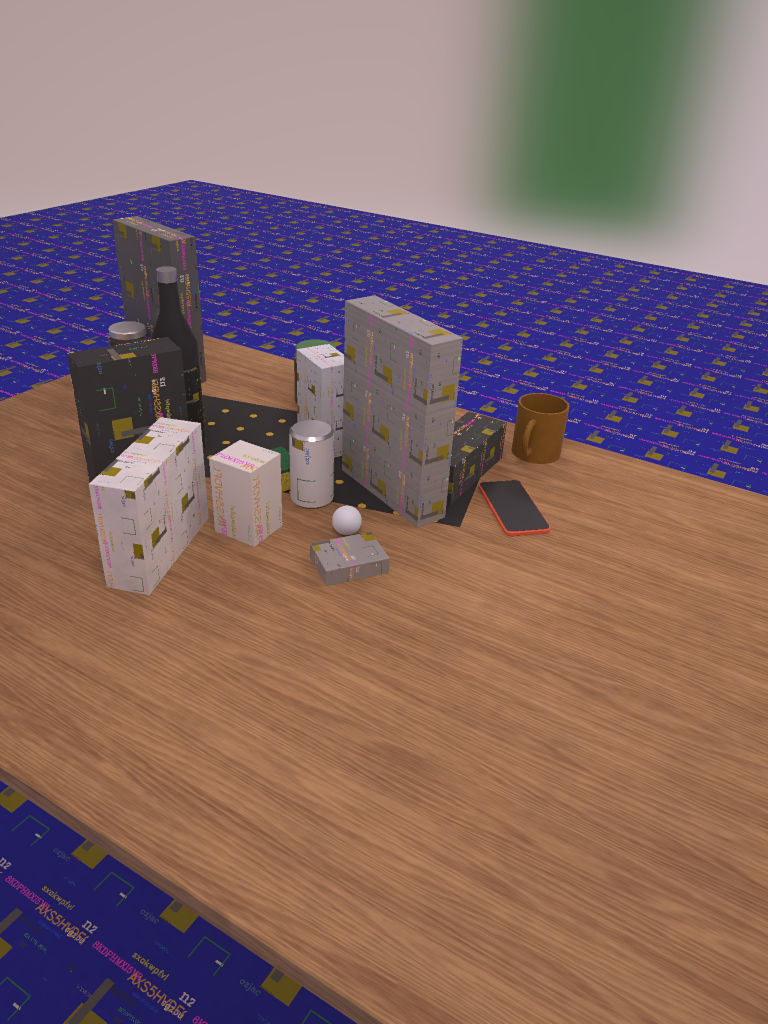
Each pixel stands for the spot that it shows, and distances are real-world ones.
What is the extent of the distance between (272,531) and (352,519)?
0.120 metres

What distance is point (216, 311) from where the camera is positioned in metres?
4.189

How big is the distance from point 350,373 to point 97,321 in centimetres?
315.5

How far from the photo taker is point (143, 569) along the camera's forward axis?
1.024m

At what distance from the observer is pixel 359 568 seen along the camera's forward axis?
1085 millimetres

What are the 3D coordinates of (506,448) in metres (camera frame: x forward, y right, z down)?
(1.436, 0.217, -0.113)

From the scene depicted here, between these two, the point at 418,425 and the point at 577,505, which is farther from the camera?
the point at 577,505

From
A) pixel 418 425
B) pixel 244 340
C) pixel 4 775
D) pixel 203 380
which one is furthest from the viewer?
pixel 244 340

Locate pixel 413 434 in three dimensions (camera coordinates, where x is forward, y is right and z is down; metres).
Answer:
(1.144, 0.042, -0.109)

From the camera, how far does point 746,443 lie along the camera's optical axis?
316.5cm

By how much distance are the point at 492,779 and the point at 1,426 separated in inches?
42.19

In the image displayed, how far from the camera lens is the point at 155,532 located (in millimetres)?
1035

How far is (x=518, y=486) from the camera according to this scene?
4.293 ft

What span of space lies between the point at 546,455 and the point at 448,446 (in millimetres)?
289

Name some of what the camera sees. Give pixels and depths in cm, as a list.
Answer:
- phone (514, 508): 125.1 cm
- ball (346, 520): 115.6 cm

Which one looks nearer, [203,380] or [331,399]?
[331,399]

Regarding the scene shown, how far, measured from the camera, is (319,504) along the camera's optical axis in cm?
123.3

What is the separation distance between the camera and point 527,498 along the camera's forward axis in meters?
1.278
